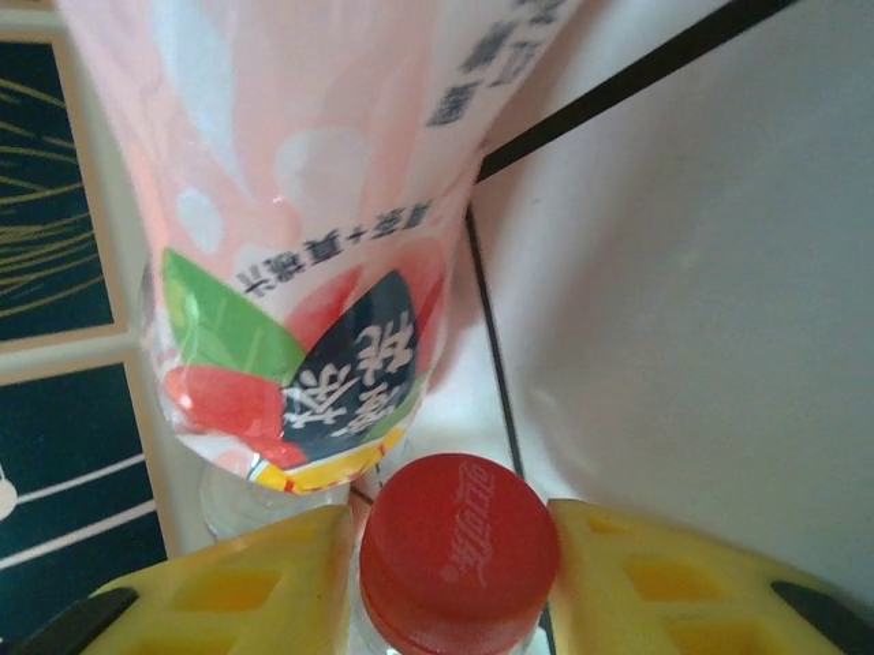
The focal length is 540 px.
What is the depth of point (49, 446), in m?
0.559
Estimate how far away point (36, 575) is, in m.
0.550
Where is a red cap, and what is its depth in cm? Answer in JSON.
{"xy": [459, 545], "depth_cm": 7.8}
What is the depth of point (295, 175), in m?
0.056
